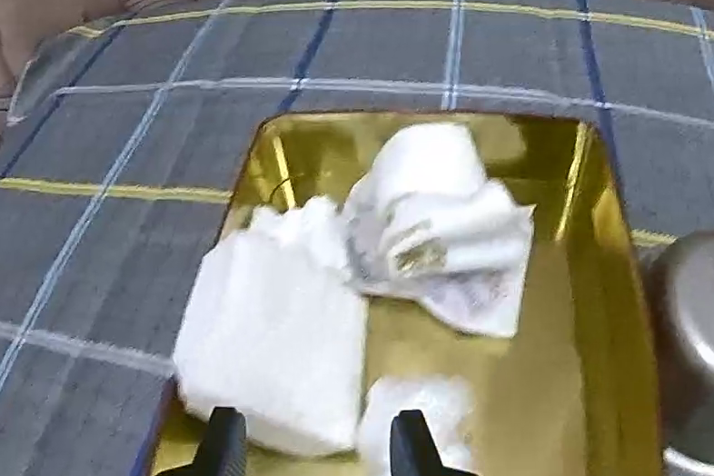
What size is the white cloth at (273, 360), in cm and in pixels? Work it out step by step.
Physical span ≈ 7.7 cm
Endpoints: (251, 441), (304, 251)
Span in the image = √((304 - 251)² + (441 - 251)²) = 197 px
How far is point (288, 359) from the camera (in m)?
0.199
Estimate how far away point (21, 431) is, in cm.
24.5
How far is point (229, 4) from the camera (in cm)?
46.1
